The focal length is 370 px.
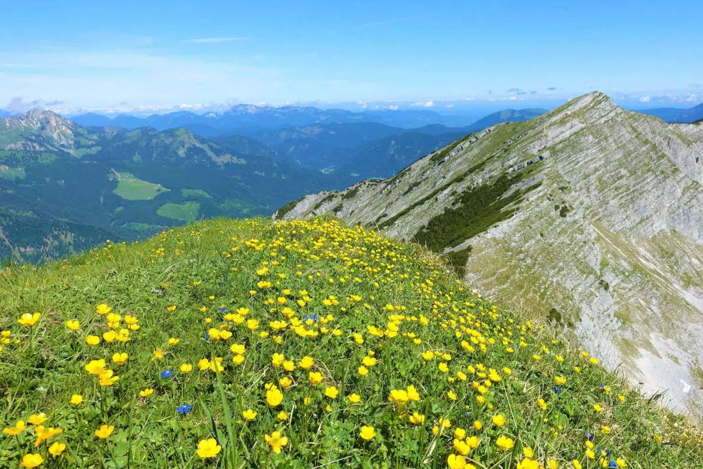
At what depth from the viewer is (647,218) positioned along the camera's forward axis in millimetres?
49543

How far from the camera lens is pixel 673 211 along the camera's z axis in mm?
52889

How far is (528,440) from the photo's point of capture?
4.23 metres

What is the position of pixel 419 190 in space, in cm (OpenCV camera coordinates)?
(1197, -777, 6396)

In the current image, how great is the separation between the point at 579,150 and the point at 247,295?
55.2 meters

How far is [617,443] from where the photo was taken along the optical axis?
5.18m

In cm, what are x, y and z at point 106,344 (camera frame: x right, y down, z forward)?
(-337, 152, 513)

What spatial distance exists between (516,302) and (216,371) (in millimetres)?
31858

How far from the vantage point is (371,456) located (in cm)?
355

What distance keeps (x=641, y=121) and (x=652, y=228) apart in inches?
728

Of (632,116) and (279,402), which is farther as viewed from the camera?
(632,116)

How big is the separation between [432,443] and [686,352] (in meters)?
48.8

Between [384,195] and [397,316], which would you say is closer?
[397,316]

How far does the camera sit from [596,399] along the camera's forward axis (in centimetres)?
654

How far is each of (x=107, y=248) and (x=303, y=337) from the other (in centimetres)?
1024

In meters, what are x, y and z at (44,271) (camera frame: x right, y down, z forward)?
(-7.62, 0.92, 9.25)

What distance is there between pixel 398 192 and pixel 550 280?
38.8 metres

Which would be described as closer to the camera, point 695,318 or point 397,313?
point 397,313

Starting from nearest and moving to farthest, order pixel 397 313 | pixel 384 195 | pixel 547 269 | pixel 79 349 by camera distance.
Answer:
pixel 79 349
pixel 397 313
pixel 547 269
pixel 384 195

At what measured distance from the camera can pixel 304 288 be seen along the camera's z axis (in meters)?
7.64

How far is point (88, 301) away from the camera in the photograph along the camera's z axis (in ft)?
21.2

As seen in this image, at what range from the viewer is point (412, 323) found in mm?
7230

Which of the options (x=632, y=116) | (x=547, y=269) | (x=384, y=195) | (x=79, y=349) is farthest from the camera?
(x=384, y=195)
